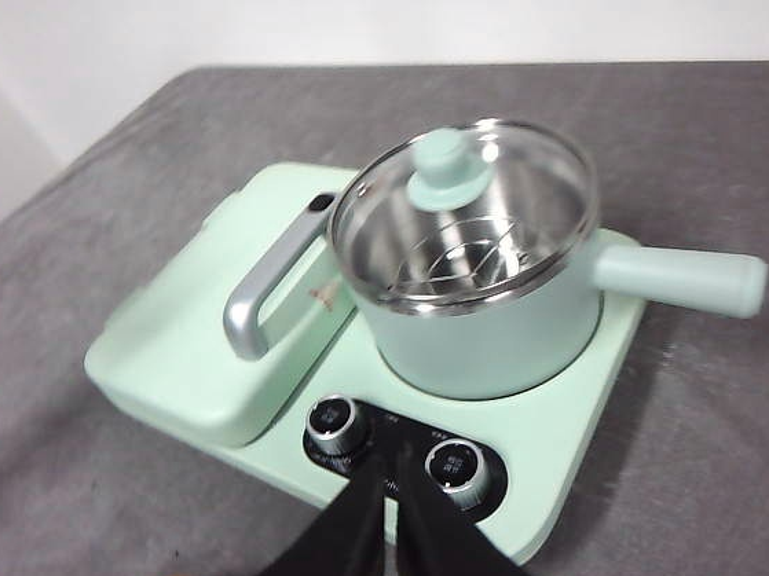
(1) How far are the pincers' tips from the steamer seen at (489, 331)?
A) 1 inch
B) 8 inches
C) 2 inches
D) 5 inches
Solution: B)
